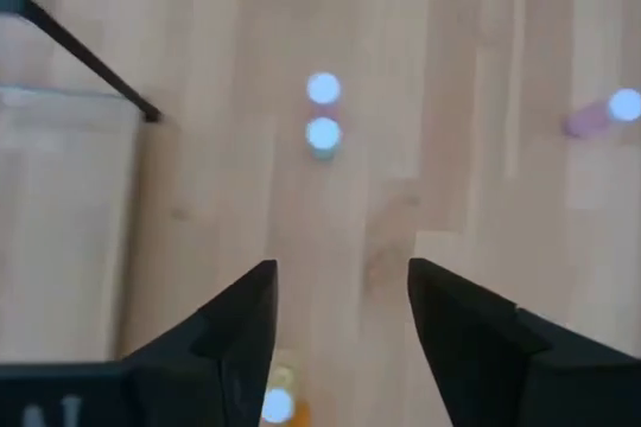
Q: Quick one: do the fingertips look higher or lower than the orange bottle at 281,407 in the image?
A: Higher
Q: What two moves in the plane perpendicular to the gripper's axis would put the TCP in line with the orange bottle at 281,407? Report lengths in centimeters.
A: Left: 3.0 centimeters; down: 19.4 centimeters
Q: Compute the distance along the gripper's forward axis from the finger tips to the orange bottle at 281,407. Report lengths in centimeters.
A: Approximately 13.2 centimeters
